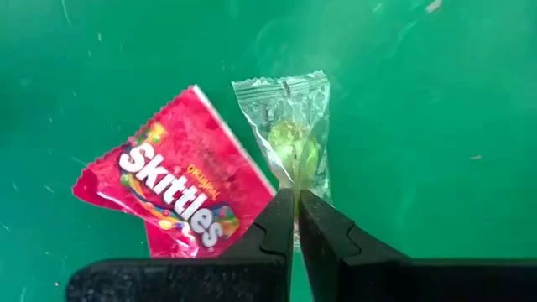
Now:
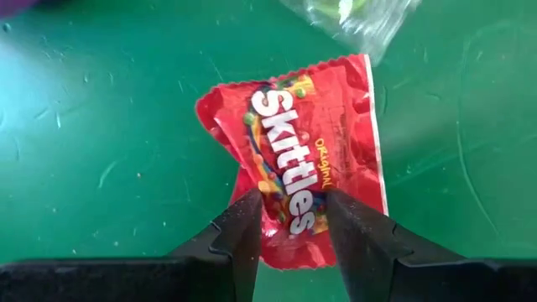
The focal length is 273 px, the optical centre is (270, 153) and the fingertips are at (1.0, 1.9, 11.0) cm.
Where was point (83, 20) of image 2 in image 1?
out of view
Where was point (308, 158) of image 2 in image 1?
[188, 185]
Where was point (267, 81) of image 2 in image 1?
[125, 144]
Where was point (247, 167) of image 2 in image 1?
[144, 217]
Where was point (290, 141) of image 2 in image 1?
[167, 179]
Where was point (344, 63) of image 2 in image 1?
[180, 100]
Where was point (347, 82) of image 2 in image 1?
[190, 112]
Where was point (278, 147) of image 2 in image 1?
[159, 189]
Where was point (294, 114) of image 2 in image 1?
[160, 157]
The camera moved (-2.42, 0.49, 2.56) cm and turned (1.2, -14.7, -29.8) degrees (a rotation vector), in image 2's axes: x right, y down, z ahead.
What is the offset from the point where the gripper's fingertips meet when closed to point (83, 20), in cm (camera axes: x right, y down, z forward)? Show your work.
In image 1: out of view, so can't triangulate
Estimated depth ≈ 12.8 cm
Right of the camera = (x − centre x) × depth / focal length = (83 − 270) × 12.8 / 273 = -8.8 cm
Down from the camera = (y − centre y) × depth / focal length = (20 − 153) × 12.8 / 273 = -6.2 cm
From the fingertips = (right, down, depth) − fingertips = (-8.8, -6.2, 12.8) − (1.0, 1.9, 11.0) = (-9.8, -8.1, 1.8) cm
Would the fingertips close on that exact spot? no
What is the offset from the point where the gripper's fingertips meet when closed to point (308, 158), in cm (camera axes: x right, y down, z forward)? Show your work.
In image 1: (188, 185)
Lens distortion: small
Corrected for the turn = (188, 185) rotated by (-1.2, 14.7, 29.8) degrees = (251, 163)
Disparity in x = 251 − 308 = -57 px
Pixels from centre = 251 − 270 = -19 px
Depth = (focal length × move right − pixels from centre × move ahead) / disparity = (273 × (-2.42) − (-19) × 2.56) / (-57) = (-660.66 − (-48.64)) / (-57) = -612.02 / (-57) = 10.7 cm
Right of the camera = (x − centre x) × depth / focal length = (308 − 270) × 10.7 / 273 = 1.5 cm
Down from the camera = (y − centre y) × depth / focal length = (158 − 153) × 10.7 / 273 = 0.2 cm
From the fingertips = (right, down, depth) − fingertips = (1.5, 0.2, 10.7) − (1.0, 1.9, 11.0) = (0.5, -1.7, -0.3) cm
Would the fingertips close on that exact spot? maybe
